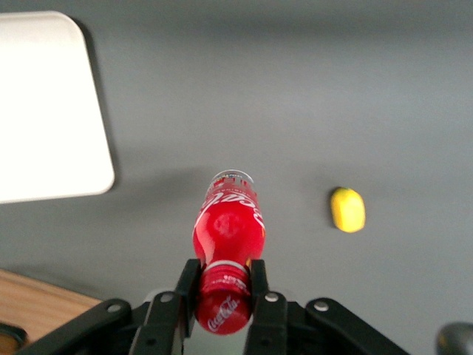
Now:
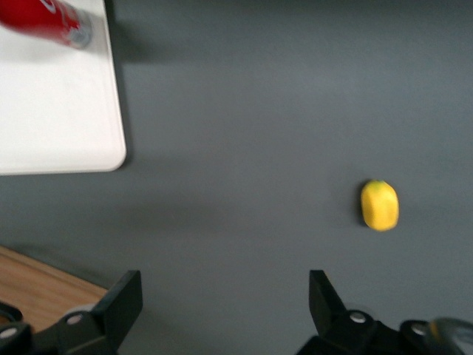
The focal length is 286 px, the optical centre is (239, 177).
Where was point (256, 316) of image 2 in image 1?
hidden
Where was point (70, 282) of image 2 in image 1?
[68, 297]
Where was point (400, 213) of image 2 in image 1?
[366, 216]
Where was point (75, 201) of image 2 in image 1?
[68, 222]
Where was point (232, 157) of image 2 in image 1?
[213, 174]
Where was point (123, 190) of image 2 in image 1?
[113, 209]
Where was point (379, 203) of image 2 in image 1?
[347, 209]
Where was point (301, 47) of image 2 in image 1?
[270, 73]
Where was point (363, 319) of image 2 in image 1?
on the gripper
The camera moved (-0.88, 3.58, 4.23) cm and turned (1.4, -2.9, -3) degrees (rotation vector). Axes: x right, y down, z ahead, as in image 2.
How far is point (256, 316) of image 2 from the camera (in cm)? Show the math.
Match in image 1: hidden, so can't triangulate
Depth by eye ≈ 52.4 cm
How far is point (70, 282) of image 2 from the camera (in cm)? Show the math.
Match in image 1: (68, 297)
Lens distortion: small
With the camera's turn undone = (68, 297) rotated by (-1.4, 2.9, 3) degrees = (79, 293)
Disparity in y = 293 − 282 = 11 px
Pixels from centre = 293 − 177 = 116 px
Depth = (focal length × move down − pixels from centre × move ahead) ÷ disparity = (286 × 3.58 − 116 × 4.23) ÷ 11 = (1023.88 − 490.68) ÷ 11 = 533.2 ÷ 11 = 48.5 cm
